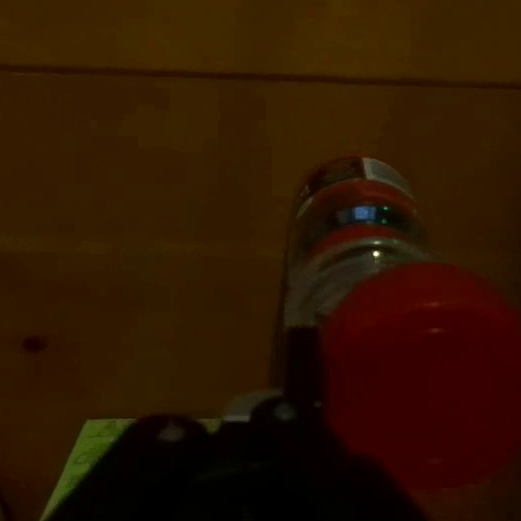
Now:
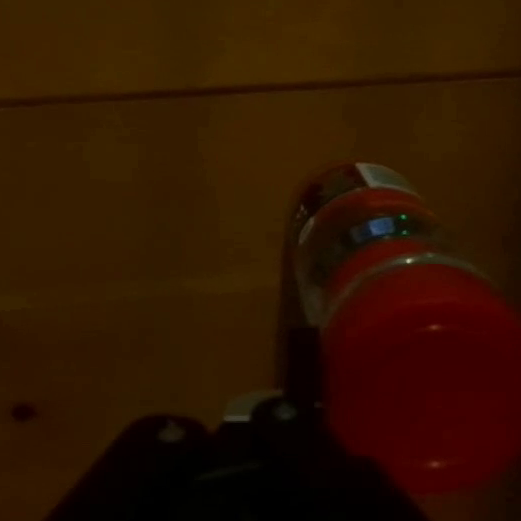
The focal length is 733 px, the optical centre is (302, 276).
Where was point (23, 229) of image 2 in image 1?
[47, 181]
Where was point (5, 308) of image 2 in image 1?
[26, 249]
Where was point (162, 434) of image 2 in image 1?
on the gripper
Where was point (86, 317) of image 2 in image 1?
[96, 266]
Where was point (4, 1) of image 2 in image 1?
out of view
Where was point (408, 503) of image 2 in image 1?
on the gripper
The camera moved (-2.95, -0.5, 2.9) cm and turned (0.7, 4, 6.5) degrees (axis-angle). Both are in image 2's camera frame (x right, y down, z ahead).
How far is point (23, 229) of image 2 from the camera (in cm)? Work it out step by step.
Match in image 1: (47, 181)
Lens distortion: small
Without the rotation = (47, 181) rotated by (-0.7, -4, -6.5) degrees = (-20, 221)
Disparity in x = -20 − 23 = -43 px
Pixels from centre = -20 − 302 = -322 px
Depth = (focal length × move right − pixels from centre × move ahead) ÷ disparity = (733 × (-2.95) − (-322) × 2.9) ÷ (-43) = (-2162.35 − (-933.8)) ÷ (-43) = -1228.55 ÷ (-43) = 28.6 cm
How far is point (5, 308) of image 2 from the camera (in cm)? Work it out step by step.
Match in image 1: (26, 249)
Lens distortion: small
Without the rotation = (26, 249) rotated by (-0.7, -4, -6.5) degrees = (-35, 293)
Disparity in x = -35 − 5 = -40 px
Pixels from centre = -35 − 302 = -337 px
Depth = (focal length × move right − pixels from centre × move ahead) ÷ disparity = (733 × (-2.95) − (-337) × 2.9) ÷ (-40) = (-2162.35 − (-977.3)) ÷ (-40) = -1185.05 ÷ (-40) = 29.6 cm
